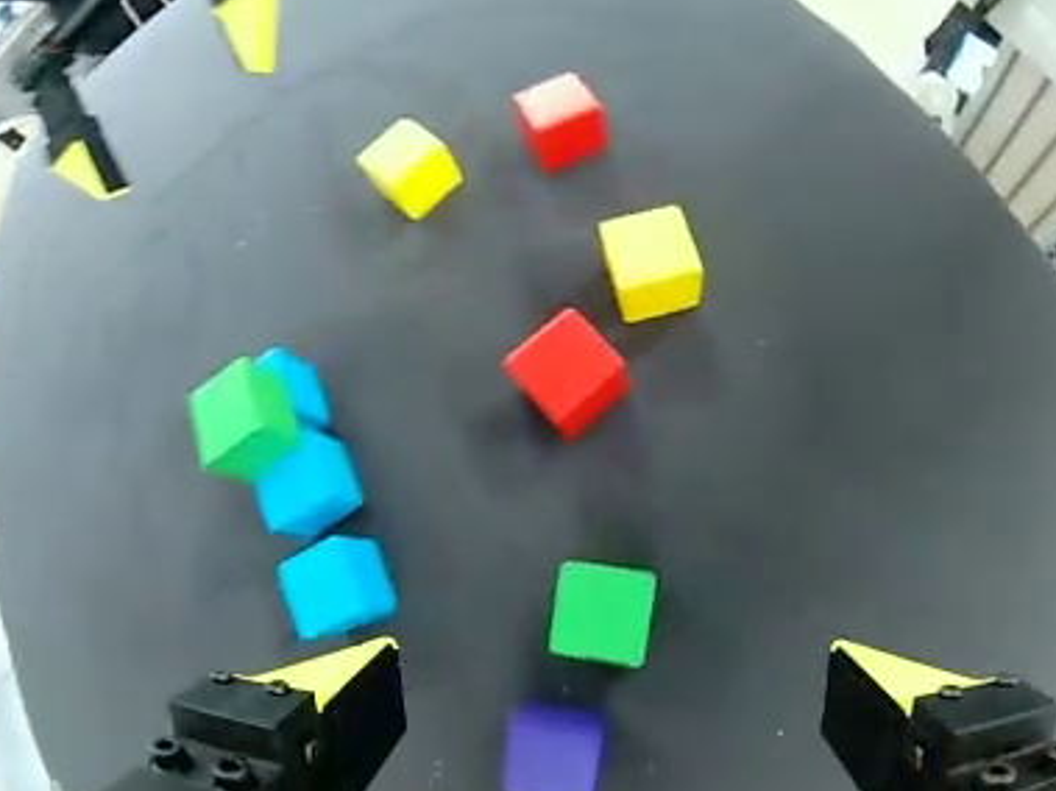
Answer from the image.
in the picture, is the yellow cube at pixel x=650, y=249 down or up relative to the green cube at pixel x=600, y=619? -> Up.
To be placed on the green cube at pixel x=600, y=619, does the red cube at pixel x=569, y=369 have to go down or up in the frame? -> Down.
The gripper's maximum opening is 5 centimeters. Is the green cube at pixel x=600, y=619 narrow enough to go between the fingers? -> Yep.
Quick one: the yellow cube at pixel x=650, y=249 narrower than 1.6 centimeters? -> Nope.
